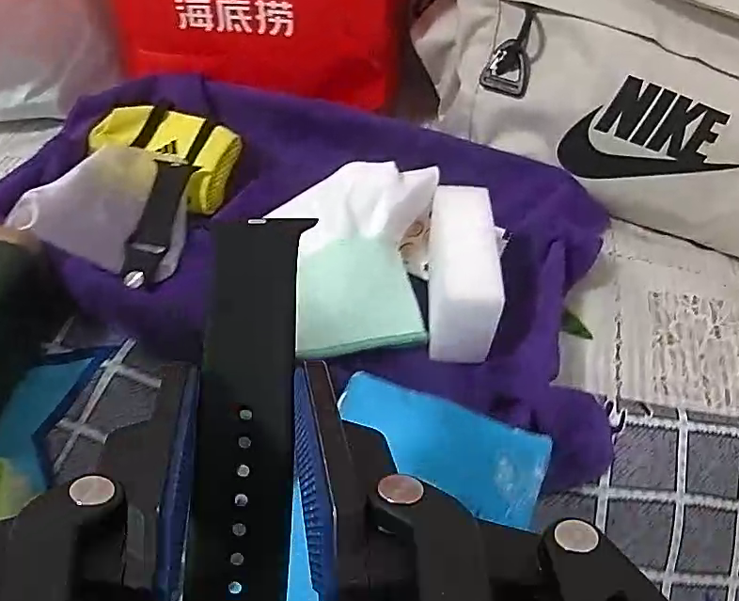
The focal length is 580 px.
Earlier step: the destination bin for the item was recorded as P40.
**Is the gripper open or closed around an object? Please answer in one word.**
Closed

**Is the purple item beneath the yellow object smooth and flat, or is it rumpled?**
It is rumpled.

**How far back from the lens is the black watch strap at <245, 420>?**
115 millimetres

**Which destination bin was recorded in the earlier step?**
The recorded destination bin was P40.

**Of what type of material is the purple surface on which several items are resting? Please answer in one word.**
Fabric

